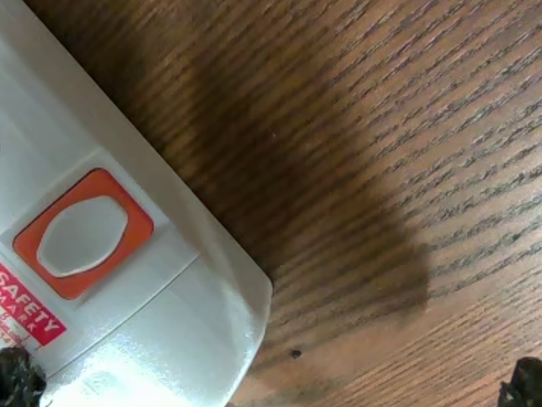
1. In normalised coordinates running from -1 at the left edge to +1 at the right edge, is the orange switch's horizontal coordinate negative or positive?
negative
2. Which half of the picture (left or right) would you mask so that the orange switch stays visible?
right
